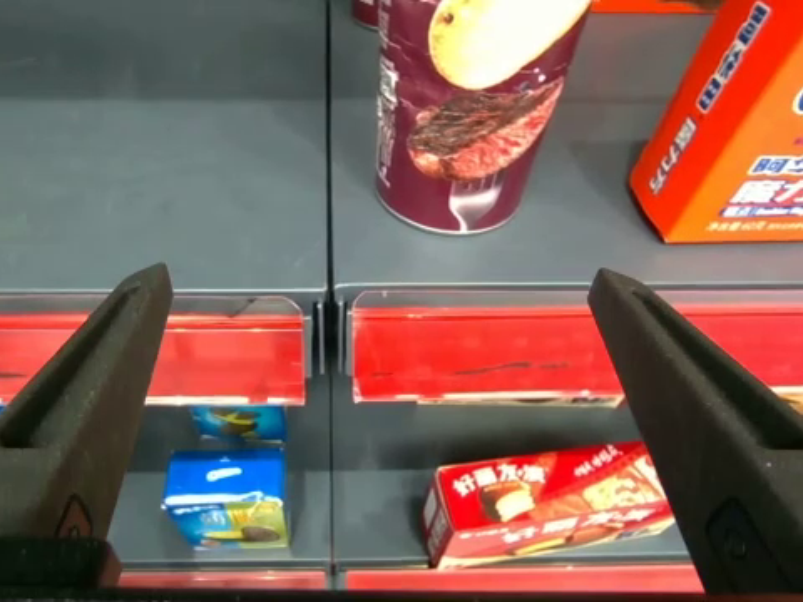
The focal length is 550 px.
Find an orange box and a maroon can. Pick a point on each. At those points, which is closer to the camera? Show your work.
Orange box: at (758, 169), depth ≈ 20.0 cm
Maroon can: at (475, 52), depth ≈ 17.4 cm
Compare the depths: 17.4 < 20.0
Answer: maroon can
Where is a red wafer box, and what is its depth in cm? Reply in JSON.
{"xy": [551, 502], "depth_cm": 46.1}
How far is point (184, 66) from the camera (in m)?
0.315
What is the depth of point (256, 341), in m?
0.216
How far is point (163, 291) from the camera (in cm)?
11.8
